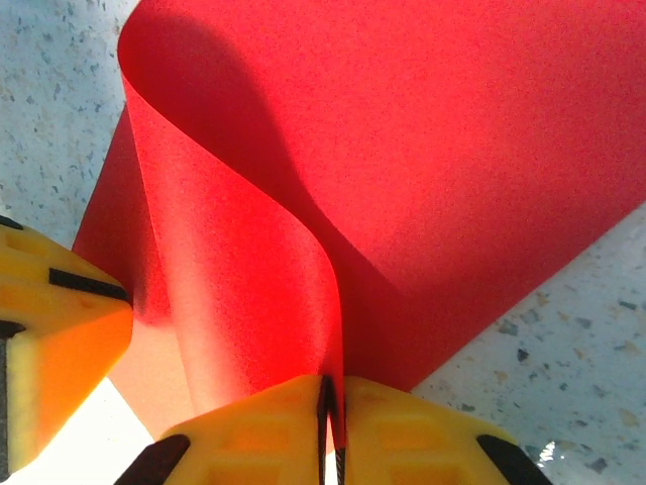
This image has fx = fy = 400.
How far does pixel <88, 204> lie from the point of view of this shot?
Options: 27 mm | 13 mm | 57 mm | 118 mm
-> 118 mm
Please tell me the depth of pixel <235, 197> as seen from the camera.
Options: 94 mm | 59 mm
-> 94 mm
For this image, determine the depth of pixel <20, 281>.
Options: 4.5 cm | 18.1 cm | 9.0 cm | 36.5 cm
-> 9.0 cm
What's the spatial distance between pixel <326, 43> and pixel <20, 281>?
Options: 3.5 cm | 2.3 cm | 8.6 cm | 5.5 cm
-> 8.6 cm
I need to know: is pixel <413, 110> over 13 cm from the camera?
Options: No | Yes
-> No
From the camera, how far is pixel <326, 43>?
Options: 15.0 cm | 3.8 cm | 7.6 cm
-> 7.6 cm
